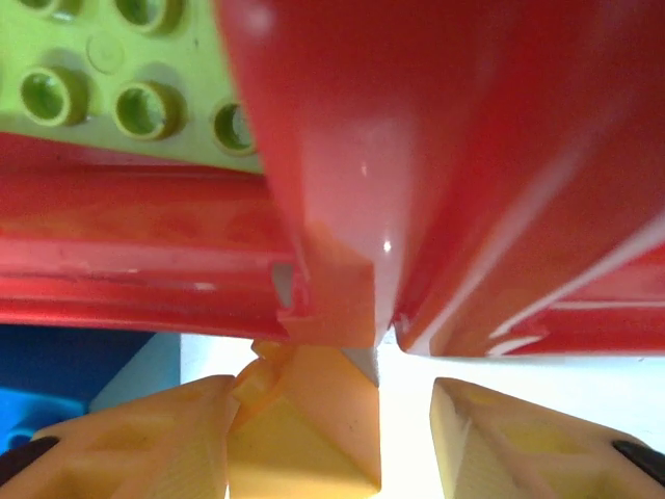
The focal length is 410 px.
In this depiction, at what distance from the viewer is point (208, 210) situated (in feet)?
0.206

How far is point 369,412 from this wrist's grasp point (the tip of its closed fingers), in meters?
0.014

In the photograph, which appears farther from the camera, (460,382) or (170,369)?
(170,369)

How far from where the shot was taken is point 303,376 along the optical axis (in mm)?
91

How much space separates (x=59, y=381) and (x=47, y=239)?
0.031 m

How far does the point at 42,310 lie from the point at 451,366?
0.297ft

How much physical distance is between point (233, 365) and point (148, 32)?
82 millimetres

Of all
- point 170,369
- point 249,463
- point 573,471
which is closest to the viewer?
point 573,471

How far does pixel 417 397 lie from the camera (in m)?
0.110

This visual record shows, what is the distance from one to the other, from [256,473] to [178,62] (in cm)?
7.9

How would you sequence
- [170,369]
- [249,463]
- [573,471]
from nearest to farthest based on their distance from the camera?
[573,471], [249,463], [170,369]

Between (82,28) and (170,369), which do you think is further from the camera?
(170,369)

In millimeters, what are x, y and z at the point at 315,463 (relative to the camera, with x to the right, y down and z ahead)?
(-3, 45, 85)

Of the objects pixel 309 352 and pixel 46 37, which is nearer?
pixel 46 37

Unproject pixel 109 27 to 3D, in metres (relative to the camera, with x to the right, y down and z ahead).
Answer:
(-0.035, -0.035, 0.064)

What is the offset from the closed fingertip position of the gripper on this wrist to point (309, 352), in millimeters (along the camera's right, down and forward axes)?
(-6, -9, 4)

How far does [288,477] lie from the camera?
0.084 metres

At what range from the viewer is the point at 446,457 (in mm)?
83

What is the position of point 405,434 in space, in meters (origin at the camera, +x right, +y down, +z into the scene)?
(0.021, 0.052, 0.114)

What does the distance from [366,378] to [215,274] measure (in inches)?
2.61

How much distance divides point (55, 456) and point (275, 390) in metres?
0.038

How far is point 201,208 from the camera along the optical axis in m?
0.063

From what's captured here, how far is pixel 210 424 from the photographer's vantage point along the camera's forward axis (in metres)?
0.074

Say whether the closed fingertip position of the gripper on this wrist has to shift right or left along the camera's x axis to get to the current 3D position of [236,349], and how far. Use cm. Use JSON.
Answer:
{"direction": "left", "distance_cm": 2.7}

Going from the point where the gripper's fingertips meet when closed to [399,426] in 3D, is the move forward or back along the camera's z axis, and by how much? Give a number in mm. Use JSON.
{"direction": "forward", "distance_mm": 20}

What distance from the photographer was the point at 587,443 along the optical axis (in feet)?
0.207

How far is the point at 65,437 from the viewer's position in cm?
6.4
